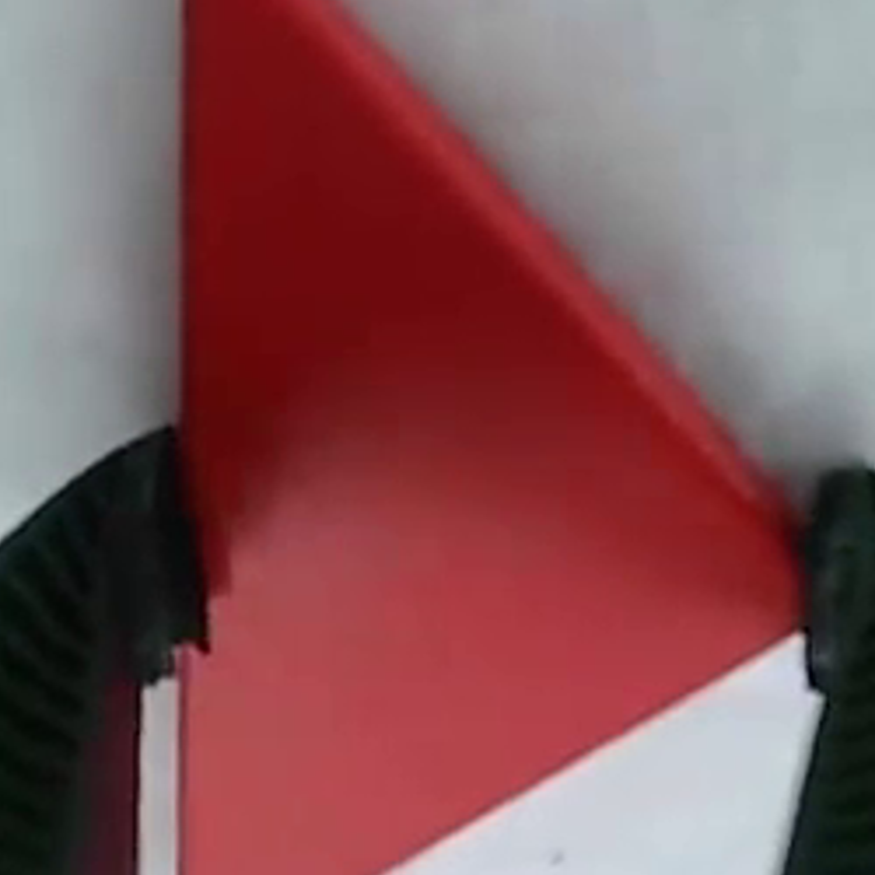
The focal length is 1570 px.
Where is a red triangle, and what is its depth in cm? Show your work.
Position in the image: (488, 544)
Edge pixels: (182, 428), (717, 431)
Size in pixels = √((717 − 182)² + (431 − 428)²) = 535 px
Real size ≈ 4.1 cm
Distance = focal length × real size ÷ size in pixels = 1570 × 4.1 ÷ 535 = 12.0 cm
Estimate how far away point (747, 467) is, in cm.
12.1
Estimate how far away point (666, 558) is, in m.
0.124
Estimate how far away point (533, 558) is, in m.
0.126
